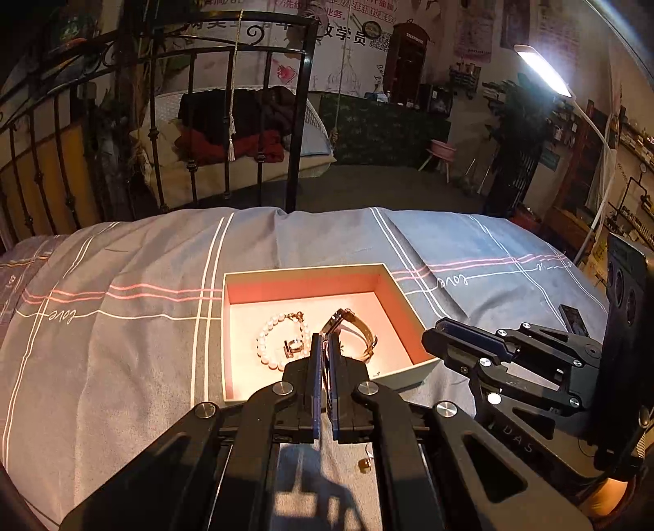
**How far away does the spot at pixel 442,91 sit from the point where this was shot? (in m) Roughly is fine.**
2.30 m

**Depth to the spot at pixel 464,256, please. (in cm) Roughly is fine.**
44 cm

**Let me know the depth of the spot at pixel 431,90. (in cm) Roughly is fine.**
226 cm

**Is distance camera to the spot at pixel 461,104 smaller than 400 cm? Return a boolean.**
true

